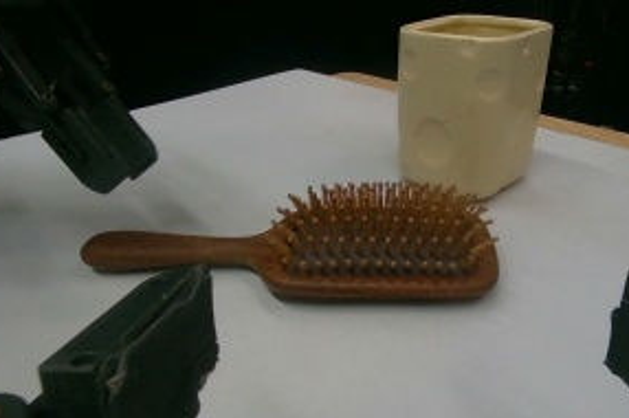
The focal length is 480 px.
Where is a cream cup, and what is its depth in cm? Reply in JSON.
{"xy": [471, 93], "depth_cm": 29.1}
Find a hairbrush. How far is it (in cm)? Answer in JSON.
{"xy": [383, 249], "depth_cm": 25.6}
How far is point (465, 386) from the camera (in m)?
0.207
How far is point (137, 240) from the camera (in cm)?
28.2
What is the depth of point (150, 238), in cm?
28.3
